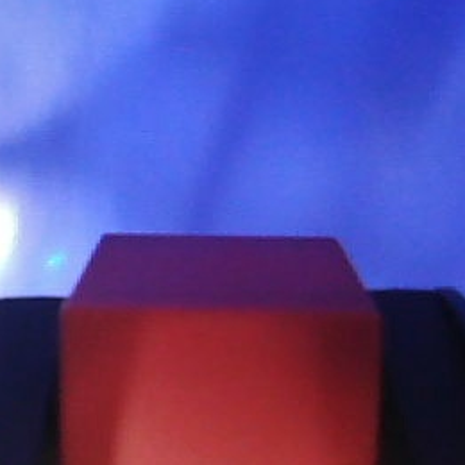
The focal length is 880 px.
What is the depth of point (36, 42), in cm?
17.3
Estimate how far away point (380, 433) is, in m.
0.10
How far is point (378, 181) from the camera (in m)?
0.18
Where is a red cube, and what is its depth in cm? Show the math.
Pixel: (222, 431)
Edge pixels: (61, 403), (380, 403)
Apparent span = 380 - 61 = 319 px
Real span: about 3.3 cm
Depth = focal length * real span / apparent span = 880 * 3.3 / 319 = 9.1 cm
